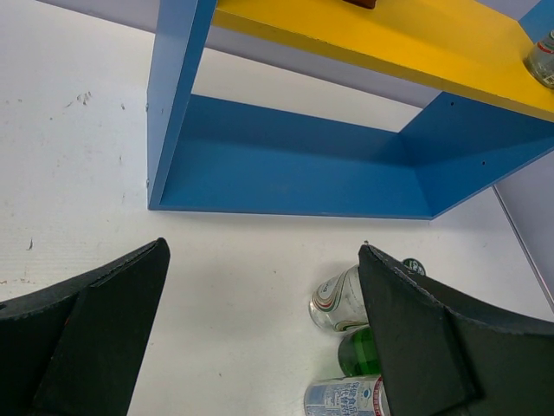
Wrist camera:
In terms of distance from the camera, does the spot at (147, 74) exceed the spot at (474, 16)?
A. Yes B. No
A
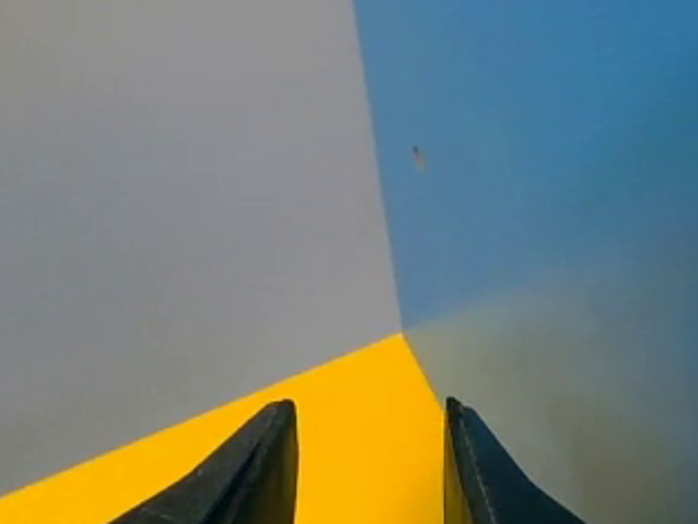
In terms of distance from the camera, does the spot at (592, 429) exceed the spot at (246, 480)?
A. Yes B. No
A
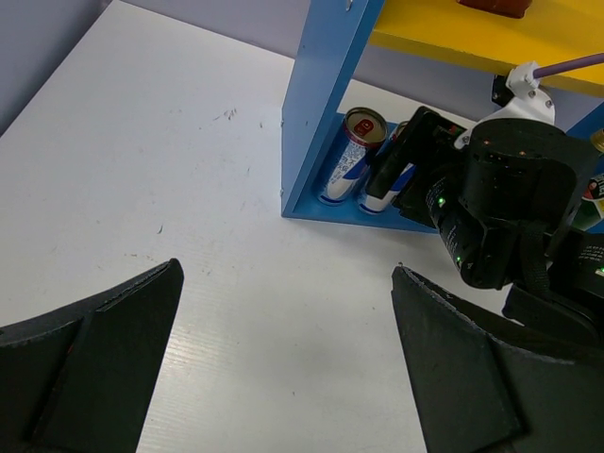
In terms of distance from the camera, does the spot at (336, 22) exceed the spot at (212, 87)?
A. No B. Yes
A
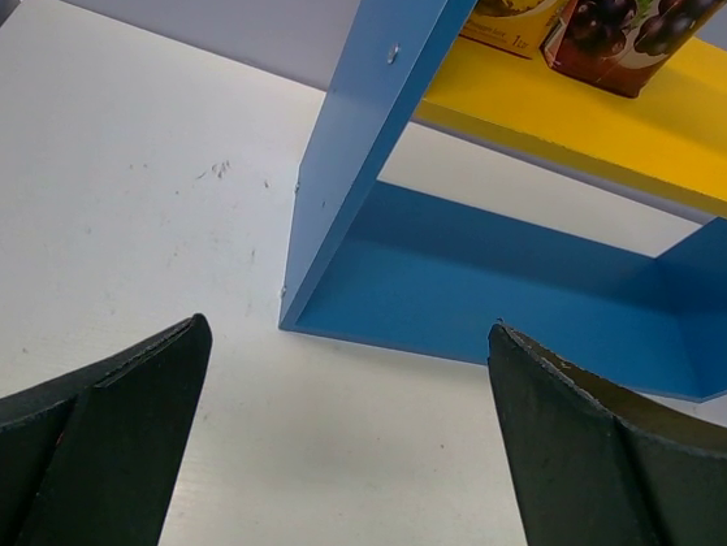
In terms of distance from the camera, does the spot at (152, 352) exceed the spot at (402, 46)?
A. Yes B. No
B
